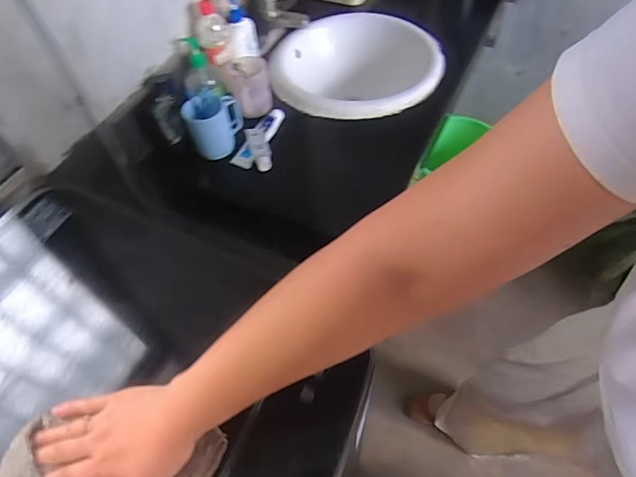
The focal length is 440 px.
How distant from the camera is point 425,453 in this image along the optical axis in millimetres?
1226

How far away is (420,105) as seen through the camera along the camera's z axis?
38.75 inches

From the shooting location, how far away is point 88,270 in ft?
3.44

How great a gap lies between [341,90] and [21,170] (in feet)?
2.69

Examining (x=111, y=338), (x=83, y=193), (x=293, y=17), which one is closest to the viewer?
(x=83, y=193)

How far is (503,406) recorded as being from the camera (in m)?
0.81

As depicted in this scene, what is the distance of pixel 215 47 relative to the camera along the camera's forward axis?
0.97 m

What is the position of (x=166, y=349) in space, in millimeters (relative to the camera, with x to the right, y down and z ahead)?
(-487, 356, 1376)

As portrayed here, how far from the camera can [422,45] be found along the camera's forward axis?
46.76 inches

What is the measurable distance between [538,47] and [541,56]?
34mm

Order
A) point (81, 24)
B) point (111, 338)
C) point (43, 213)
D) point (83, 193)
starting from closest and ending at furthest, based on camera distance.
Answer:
1. point (43, 213)
2. point (81, 24)
3. point (83, 193)
4. point (111, 338)

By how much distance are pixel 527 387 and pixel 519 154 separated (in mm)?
581

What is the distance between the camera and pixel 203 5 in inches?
35.61

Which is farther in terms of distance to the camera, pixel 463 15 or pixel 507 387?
pixel 463 15

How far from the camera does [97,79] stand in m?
0.80

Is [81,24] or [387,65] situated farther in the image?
[387,65]

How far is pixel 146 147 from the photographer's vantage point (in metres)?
0.95

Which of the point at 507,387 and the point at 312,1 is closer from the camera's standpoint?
the point at 507,387

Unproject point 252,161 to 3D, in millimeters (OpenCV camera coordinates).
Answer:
(-136, -159, 906)

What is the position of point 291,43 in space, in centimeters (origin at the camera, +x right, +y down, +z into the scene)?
(-6.8, -49.4, 113.3)

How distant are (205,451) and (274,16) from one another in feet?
3.42

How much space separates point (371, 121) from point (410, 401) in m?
0.82

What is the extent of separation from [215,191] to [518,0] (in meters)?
1.00
